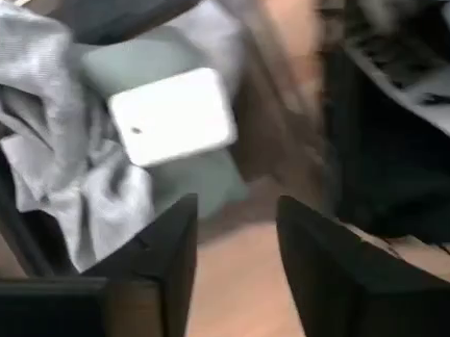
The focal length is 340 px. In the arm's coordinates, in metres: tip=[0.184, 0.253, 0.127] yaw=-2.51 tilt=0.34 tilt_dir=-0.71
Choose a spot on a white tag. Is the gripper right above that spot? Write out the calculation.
White tag: pixel (174, 113)
Going straight down, the gripper lands at: (237, 191)
Offset right in the picture ~ -0.028 m
Offset up in the picture ~ 0.038 m
Picture right, in the arm's axes = (cos(yaw), sin(yaw)) = (cos(-2.51), sin(-2.51)) = (-0.807, -0.590)
Picture up, in the arm's axes = (-sin(yaw), cos(yaw)) = (0.590, -0.807)
Move = offset right * picture right + offset up * picture up = -0.028 * (-0.807, -0.590) + 0.038 * (0.590, -0.807) = (0.045, -0.014) m
Target = tip + move = (0.184, 0.253) + (0.045, -0.014) = (0.229, 0.239) m
Distance to move = sqrt(0.045**2 + (-0.014)**2) = 0.047 m
Lined up (within 0.02 m)? 0.047 >= 0.02, so no
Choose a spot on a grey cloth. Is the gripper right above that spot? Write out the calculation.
Grey cloth: pixel (50, 124)
Going straight down, the gripper lands at: (237, 191)
Offset right in the picture ~ -0.085 m
Offset up in the picture ~ 0.034 m
Picture right, in the arm's axes = (cos(yaw), sin(yaw)) = (cos(-2.51), sin(-2.51)) = (-0.807, -0.590)
Picture up, in the arm's axes = (-sin(yaw), cos(yaw)) = (0.590, -0.807)
Move = offset right * picture right + offset up * picture up = -0.085 * (-0.807, -0.590) + 0.034 * (0.590, -0.807) = (0.089, 0.023) m
Target = tip + move = (0.184, 0.253) + (0.089, 0.023) = (0.273, 0.276) m
Distance to move = sqrt(0.089**2 + 0.023**2) = 0.092 m
Lined up (within 0.02 m)? 0.092 >= 0.02, so no
